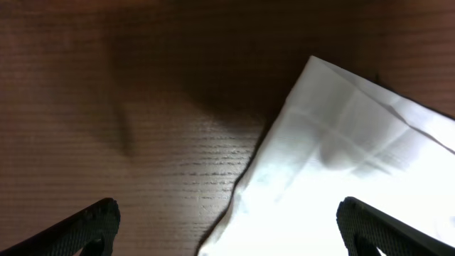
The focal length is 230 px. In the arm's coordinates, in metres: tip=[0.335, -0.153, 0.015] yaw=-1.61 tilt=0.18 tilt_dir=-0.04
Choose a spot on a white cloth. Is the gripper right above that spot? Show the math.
White cloth: pixel (357, 144)
Spot straight below the gripper: (227, 179)
Offset right in the picture ≈ 0.063 m
Offset up in the picture ≈ 0.021 m
Picture right, in the arm's axes = (cos(yaw), sin(yaw)) = (cos(-1.61), sin(-1.61)) = (-0.039, -0.999)
Picture up, in the arm's axes = (-sin(yaw), cos(yaw)) = (0.999, -0.039)
Move = offset right · picture right + offset up · picture up = 0.063 · (-0.039, -0.999) + 0.021 · (0.999, -0.039) = (0.019, -0.064) m
New position = tip + move = (0.335, -0.153) + (0.019, -0.064) = (0.354, -0.217) m
Length of the move = √(0.019² + (-0.064)²) = 0.067 m
Lined up (within 0.02 m)? 0.067 ≥ 0.02, so no
